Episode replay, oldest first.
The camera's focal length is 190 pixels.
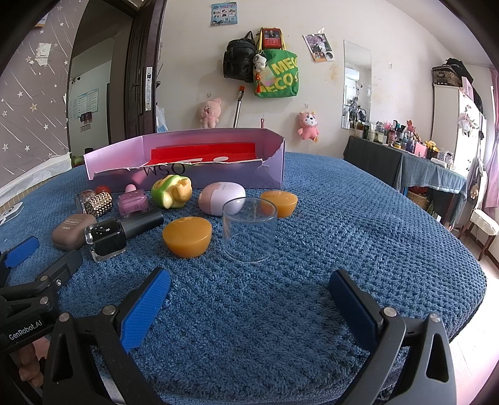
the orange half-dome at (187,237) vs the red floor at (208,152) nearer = The orange half-dome
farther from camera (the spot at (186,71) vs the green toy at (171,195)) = The spot at (186,71)
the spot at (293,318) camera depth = 3.5 inches
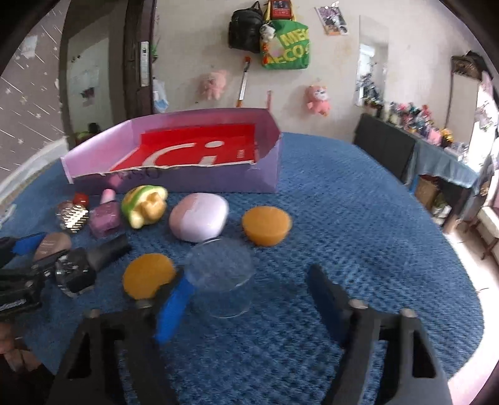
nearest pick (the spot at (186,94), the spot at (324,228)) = The spot at (324,228)
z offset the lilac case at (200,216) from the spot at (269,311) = 1.6 inches
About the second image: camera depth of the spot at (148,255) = 4.7 inches
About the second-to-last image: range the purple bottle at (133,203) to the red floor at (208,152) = 11.0 inches
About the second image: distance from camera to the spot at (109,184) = 7.7 inches
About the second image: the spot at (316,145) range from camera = 15.2 inches
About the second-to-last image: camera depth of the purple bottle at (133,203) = 6.9 inches
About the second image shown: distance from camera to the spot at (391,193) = 9.3 inches
